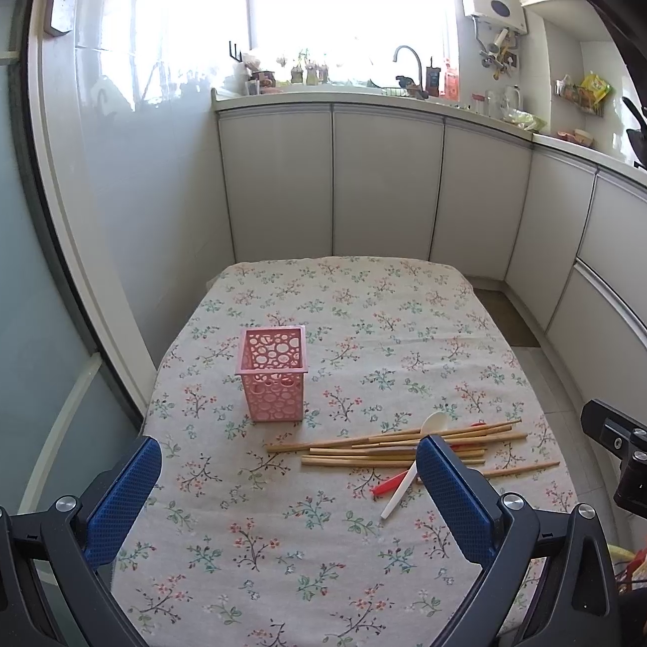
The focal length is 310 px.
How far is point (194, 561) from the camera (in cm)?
25.9
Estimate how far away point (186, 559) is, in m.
0.26
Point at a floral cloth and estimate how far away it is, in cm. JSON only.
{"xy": [248, 547], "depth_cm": 27.5}
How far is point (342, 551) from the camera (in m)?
0.27
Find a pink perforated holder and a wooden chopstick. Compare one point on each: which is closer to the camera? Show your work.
Pink perforated holder: pixel (272, 356), depth ≈ 40.6 cm
Wooden chopstick: pixel (477, 427), depth ≈ 35.0 cm
Comparison: 35.0 < 40.6
Closer: wooden chopstick
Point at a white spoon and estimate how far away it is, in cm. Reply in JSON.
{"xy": [436, 423], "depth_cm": 36.6}
